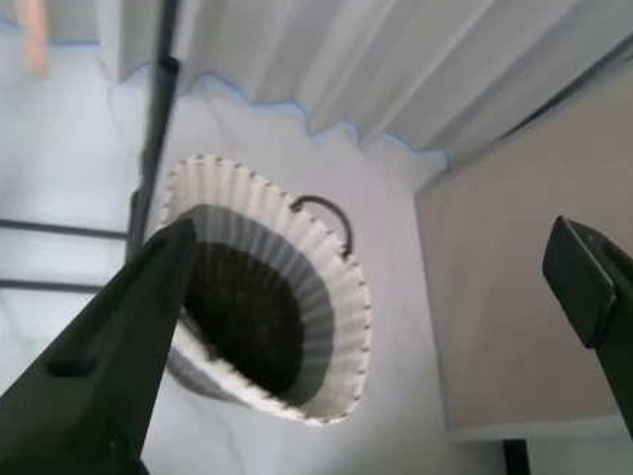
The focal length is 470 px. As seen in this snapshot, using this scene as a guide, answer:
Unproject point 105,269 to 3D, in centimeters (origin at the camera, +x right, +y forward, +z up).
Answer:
(-50.0, 113.6, -7.5)

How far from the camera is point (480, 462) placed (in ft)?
4.42

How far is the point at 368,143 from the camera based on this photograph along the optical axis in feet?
5.20

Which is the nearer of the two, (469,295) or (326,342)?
(326,342)

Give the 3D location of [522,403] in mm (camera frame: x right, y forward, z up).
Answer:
(520, 1149, -417)

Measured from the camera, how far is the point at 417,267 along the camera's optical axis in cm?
153.1

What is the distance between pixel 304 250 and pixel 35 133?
29.94 inches

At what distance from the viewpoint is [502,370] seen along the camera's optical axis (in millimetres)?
1218

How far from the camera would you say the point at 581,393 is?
1.02m

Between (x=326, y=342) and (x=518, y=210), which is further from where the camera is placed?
(x=518, y=210)

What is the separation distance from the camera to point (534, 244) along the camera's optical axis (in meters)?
1.21

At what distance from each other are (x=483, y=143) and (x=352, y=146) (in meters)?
0.48

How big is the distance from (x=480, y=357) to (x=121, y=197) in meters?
1.05

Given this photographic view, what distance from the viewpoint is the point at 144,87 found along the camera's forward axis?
135.2 cm

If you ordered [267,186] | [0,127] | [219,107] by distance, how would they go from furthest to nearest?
[219,107], [0,127], [267,186]

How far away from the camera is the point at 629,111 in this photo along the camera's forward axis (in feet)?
3.42

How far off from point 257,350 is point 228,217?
0.36 metres

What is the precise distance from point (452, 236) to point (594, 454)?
2.292 feet

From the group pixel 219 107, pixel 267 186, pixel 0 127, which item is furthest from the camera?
pixel 219 107

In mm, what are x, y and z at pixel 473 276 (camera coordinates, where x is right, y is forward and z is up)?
(464, 1365, -114)

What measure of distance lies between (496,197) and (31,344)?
1.23 m

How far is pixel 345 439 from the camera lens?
1216 mm

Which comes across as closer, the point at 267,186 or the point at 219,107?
the point at 267,186
